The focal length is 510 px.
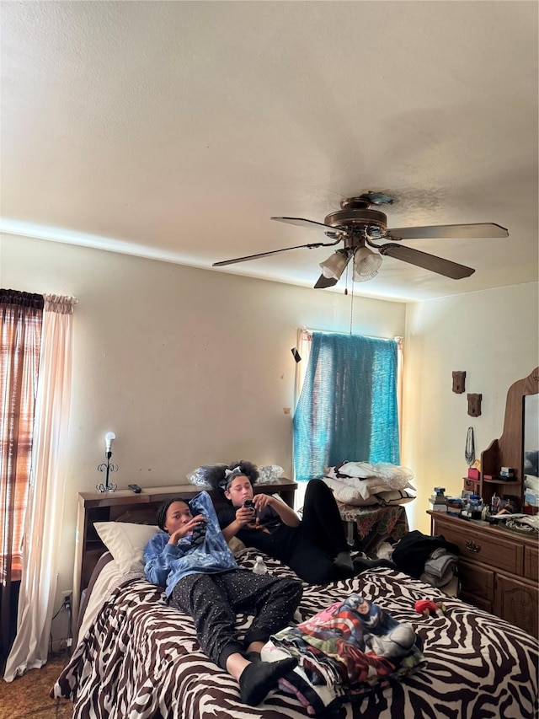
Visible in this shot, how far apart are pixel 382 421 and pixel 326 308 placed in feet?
3.92

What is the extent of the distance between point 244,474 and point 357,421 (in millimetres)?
1464

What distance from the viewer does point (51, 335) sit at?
10.6 feet

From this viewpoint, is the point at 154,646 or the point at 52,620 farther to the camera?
the point at 52,620

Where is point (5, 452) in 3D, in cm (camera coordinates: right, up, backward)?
(-158, -56, -304)

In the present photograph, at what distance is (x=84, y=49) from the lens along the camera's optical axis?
1.43m

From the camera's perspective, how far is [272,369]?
14.1 feet

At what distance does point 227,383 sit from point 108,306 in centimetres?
110

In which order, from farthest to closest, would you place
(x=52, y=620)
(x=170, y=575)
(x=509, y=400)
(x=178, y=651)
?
(x=509, y=400) > (x=52, y=620) > (x=170, y=575) > (x=178, y=651)

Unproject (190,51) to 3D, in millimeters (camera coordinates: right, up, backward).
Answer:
(-221, 862, -1420)

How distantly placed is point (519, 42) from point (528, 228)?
1.61 metres

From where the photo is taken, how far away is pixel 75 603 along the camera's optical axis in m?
3.20

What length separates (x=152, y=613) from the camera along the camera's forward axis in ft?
7.54

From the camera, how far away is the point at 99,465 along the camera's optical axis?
345 centimetres

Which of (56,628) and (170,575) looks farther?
(56,628)

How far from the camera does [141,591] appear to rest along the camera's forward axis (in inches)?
101

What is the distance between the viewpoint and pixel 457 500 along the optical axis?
3.77 metres

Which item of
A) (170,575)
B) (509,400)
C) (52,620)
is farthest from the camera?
(509,400)

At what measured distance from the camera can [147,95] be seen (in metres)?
1.64

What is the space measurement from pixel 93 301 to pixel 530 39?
2.91 m

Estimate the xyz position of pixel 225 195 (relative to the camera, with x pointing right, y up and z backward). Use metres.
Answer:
(-0.22, 0.80, -2.47)

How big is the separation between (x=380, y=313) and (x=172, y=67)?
3.74 m

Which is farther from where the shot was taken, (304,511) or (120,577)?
(304,511)
